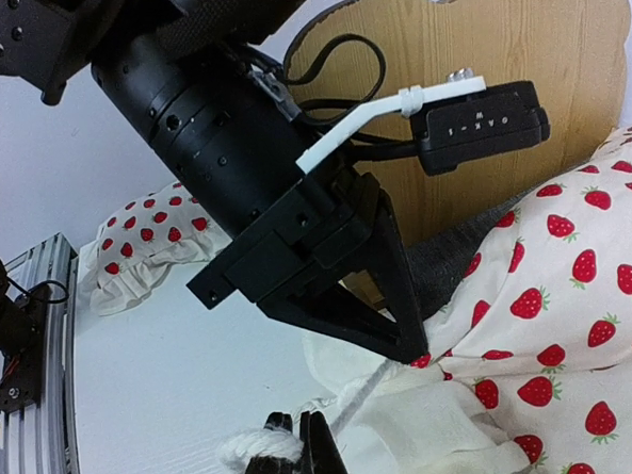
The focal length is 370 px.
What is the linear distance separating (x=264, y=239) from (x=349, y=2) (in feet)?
0.38

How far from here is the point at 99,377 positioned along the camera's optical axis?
0.33m

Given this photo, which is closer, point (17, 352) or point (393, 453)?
point (393, 453)

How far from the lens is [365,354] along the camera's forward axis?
0.19 meters

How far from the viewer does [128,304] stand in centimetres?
39.4

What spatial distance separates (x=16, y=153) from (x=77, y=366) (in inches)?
12.58

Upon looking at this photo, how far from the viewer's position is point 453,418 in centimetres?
14.6

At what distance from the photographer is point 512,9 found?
174 mm

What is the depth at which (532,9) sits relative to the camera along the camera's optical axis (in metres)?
0.18

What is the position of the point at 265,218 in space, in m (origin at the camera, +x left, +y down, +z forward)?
(0.015, -0.006, 0.112)

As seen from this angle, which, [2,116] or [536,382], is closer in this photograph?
[536,382]

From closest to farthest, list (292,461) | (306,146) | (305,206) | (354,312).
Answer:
(292,461), (305,206), (306,146), (354,312)

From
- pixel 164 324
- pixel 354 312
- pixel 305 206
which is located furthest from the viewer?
pixel 164 324

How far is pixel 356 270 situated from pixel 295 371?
198 millimetres

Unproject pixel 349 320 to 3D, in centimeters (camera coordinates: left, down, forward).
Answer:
(-1.5, 3.8, 16.5)

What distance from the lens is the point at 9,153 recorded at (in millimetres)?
391

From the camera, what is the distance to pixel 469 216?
0.29 metres

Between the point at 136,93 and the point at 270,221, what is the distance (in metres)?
0.08

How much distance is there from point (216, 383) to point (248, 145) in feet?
0.85

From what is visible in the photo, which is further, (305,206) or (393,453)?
(393,453)

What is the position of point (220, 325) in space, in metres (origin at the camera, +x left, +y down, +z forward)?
(0.098, 0.090, 0.358)

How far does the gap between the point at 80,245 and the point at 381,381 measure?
1.848 feet

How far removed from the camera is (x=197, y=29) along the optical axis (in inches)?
4.20
